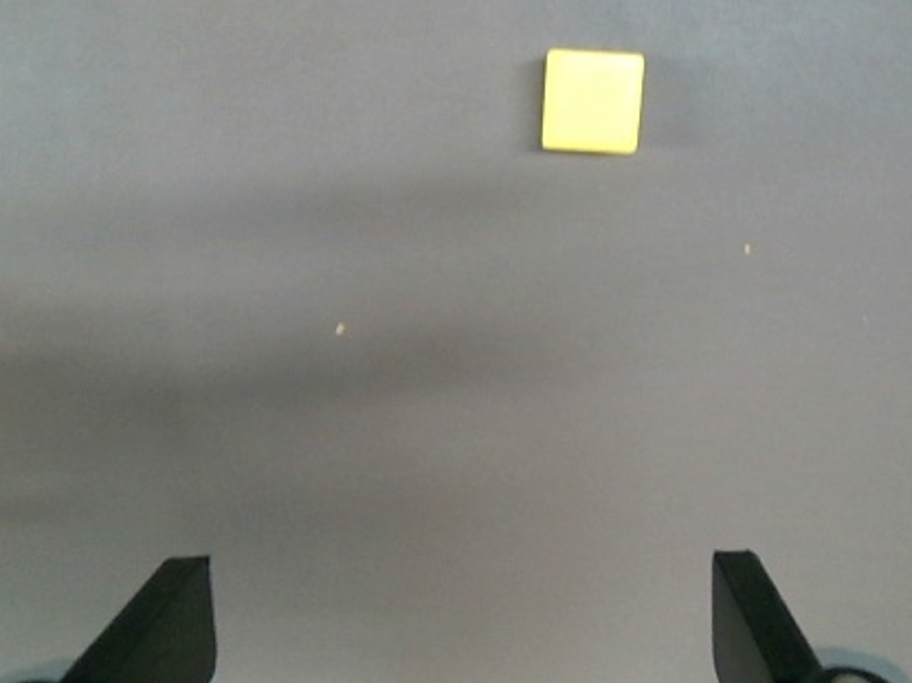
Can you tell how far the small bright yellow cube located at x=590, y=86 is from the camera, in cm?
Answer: About 43.2 centimetres
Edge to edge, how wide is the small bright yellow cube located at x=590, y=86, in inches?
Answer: About 1.9 inches
